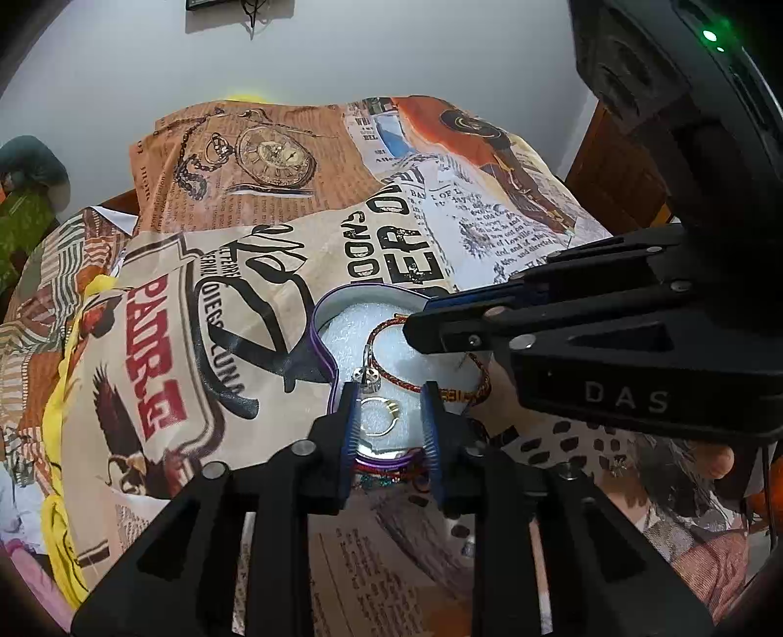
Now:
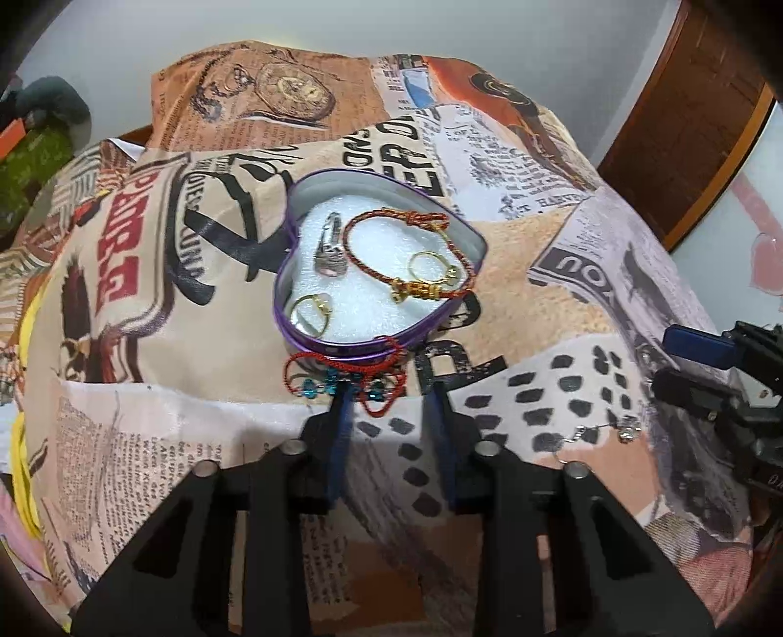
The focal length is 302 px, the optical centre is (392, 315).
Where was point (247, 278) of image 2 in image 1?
[286, 389]
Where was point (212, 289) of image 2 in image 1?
[255, 403]
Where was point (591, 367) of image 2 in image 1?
[585, 426]
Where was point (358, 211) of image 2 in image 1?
[375, 322]
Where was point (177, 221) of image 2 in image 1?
[204, 338]
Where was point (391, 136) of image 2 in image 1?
[384, 216]
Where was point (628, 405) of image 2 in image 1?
[617, 447]
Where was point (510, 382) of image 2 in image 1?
[522, 449]
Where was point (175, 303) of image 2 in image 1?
[225, 421]
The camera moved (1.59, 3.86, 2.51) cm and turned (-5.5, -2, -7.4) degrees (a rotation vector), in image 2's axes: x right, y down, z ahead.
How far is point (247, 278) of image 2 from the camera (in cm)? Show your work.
In image 1: (286, 389)
Lens distortion: too large to triangulate
Depth ≈ 14.2 cm
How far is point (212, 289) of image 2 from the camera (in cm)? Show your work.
In image 1: (255, 403)
Lens distortion: too large to triangulate
Depth ≈ 13.3 cm
